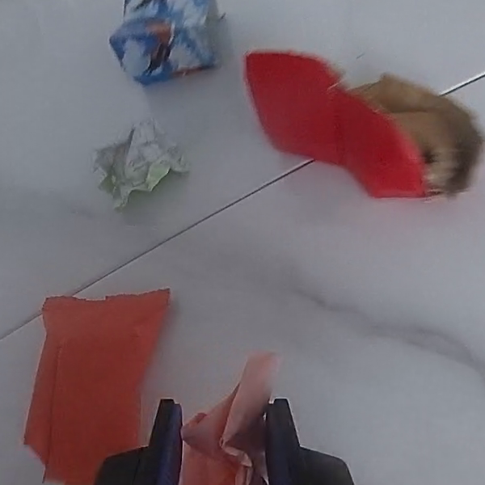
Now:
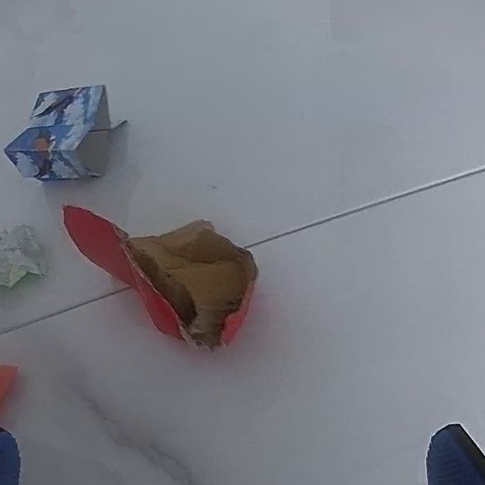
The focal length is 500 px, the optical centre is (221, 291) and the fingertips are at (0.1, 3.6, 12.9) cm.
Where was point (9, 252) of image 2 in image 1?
[145, 148]
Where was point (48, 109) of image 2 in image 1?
[143, 1]
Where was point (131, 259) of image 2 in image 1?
[355, 99]
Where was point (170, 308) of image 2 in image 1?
[409, 152]
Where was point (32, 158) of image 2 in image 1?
[146, 46]
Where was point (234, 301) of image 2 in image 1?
[461, 144]
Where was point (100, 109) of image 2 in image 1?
out of view
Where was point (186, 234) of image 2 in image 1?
[380, 86]
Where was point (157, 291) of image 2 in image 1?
[393, 133]
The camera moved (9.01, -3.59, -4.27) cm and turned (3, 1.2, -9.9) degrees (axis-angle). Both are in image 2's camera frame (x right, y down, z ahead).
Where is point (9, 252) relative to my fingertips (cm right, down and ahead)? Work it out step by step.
Match in image 1: (145, 148)
Lens distortion: too large to triangulate
Estimated depth ≈ 25.9 cm
Right of the camera ≈ -11.8 cm
Down from the camera ≈ -2.1 cm
Offset = (right, down, depth) - fingertips = (-11.8, -2.1, 25.9) - (0.1, 3.6, 12.9) = (-11.9, -5.7, 13.0) cm
Between the fingers? no
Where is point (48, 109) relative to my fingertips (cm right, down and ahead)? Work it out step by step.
Match in image 1: (143, 1)
Lens distortion: too large to triangulate
Estimated depth ≈ 29.0 cm
Right of the camera ≈ -11.1 cm
Down from the camera ≈ -11.6 cm
Offset = (right, down, depth) - fingertips = (-11.1, -11.6, 29.0) - (0.1, 3.6, 12.9) = (-11.2, -15.2, 16.1) cm
Between the fingers? no
